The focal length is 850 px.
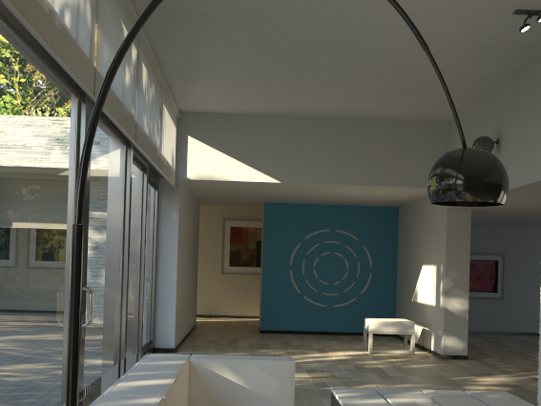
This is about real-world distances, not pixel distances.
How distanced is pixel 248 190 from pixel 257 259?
241 inches

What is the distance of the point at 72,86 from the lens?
15.5 feet

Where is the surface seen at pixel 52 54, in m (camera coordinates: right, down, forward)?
(-1.00, -0.68, 3.96)

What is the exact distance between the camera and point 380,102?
9.79m

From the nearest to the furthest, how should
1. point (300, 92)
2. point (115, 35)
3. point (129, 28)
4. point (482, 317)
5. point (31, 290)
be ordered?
point (31, 290)
point (115, 35)
point (129, 28)
point (300, 92)
point (482, 317)

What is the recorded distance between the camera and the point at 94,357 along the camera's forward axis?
18.5 feet

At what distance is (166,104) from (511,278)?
852cm

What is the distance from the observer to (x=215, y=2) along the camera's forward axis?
6.31 metres

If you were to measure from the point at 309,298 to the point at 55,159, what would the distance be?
10.1 meters

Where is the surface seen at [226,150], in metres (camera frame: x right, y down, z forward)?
(-0.56, -0.67, 10.82)

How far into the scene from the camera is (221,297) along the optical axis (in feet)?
58.8

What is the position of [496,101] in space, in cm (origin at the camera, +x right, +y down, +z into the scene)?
(236, -106, 886)

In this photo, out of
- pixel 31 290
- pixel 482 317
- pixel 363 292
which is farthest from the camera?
pixel 482 317

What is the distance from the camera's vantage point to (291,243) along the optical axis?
559 inches

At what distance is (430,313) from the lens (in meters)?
11.5

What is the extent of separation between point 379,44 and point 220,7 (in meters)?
1.57

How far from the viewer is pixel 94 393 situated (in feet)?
10.1

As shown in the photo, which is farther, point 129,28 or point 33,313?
point 129,28

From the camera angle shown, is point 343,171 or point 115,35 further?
point 343,171

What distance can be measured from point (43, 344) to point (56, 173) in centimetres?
88

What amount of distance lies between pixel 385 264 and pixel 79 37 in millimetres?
10265

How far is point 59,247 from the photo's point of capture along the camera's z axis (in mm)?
4505

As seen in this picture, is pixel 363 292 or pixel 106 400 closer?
pixel 106 400
